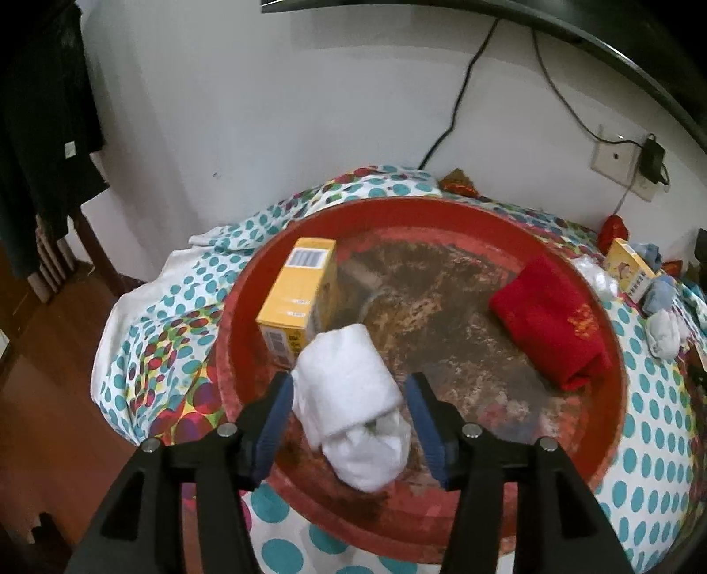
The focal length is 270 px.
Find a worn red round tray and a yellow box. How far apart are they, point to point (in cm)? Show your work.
Worn red round tray: pixel (420, 264), depth ≈ 26.2 cm
Yellow box: pixel (295, 311), depth ≈ 15.4 cm
Offset in the image plane ≈ 11.1 cm
Depth offset = 26.2 − 15.4 = 10.8 cm
Straight-line distance = √(offset in the image plane² + depth offset²) = √(11.1² + 10.8²) = 15.5 cm
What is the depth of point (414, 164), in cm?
39.5
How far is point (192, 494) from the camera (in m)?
0.122
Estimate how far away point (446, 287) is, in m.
0.239
